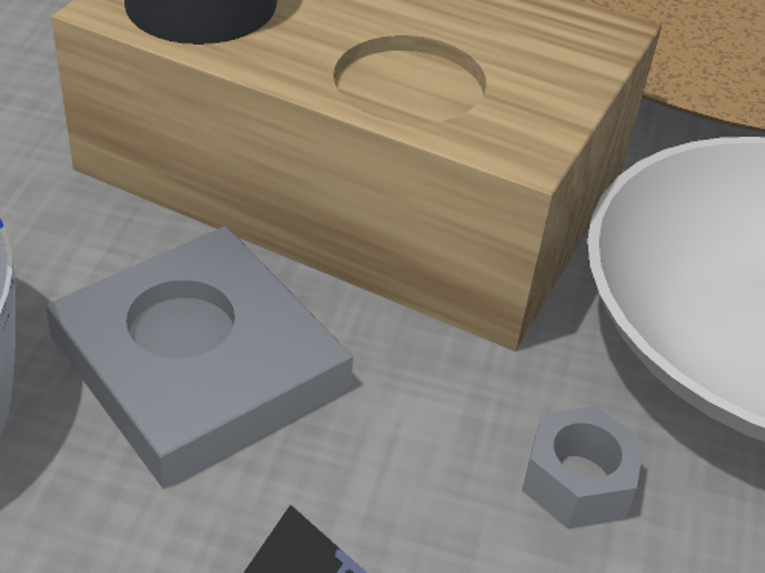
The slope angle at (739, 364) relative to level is 0 degrees.
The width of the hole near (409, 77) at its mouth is 0.042 meters.
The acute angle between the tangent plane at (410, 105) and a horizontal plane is 0 degrees.
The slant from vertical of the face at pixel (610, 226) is 29 degrees.
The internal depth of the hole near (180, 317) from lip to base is 0.007 meters.
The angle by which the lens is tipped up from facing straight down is 45 degrees.
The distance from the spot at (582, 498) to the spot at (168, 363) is 0.109 meters.
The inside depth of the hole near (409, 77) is 0.005 meters.
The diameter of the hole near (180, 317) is 0.029 meters.
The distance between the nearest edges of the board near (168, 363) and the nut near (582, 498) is 0.050 meters.
